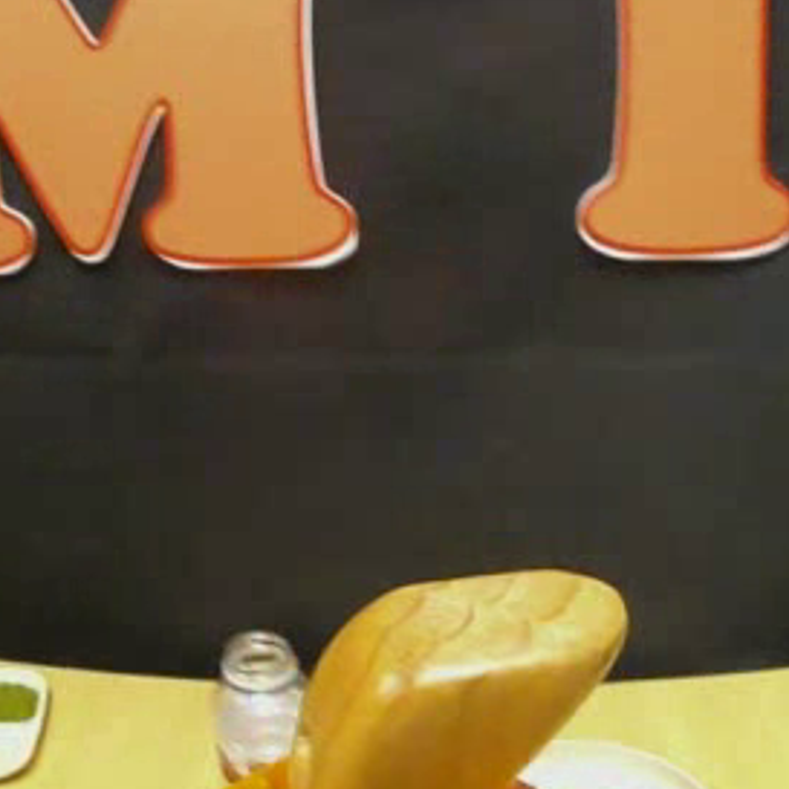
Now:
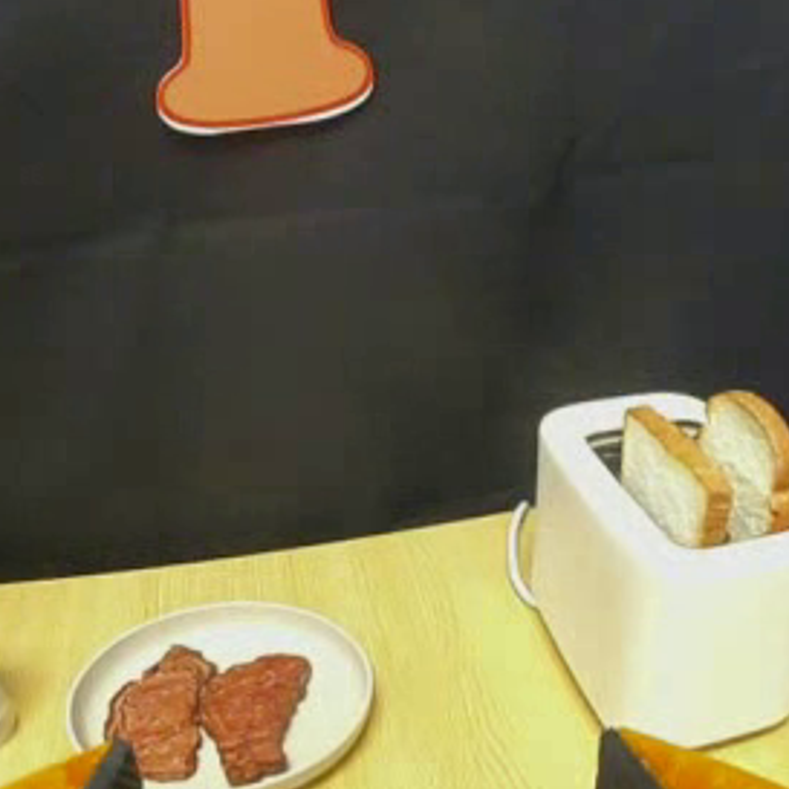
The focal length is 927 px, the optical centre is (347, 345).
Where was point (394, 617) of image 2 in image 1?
[722, 762]
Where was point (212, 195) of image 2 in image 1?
[611, 318]
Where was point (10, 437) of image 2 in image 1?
[345, 539]
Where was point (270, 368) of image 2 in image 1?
[635, 502]
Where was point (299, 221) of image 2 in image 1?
[699, 355]
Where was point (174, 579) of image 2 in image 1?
hidden
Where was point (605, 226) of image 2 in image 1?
out of view
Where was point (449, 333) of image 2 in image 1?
out of view
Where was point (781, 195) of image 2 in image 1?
out of view
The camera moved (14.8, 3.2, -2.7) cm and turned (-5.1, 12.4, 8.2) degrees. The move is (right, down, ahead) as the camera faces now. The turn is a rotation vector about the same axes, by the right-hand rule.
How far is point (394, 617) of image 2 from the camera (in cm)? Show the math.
In image 1: (722, 762)
Lens distortion: too large to triangulate
Depth ~ 64.2 cm
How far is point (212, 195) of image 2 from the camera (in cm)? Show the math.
In image 1: (611, 318)
Lens distortion: too large to triangulate
Depth ~ 70.3 cm
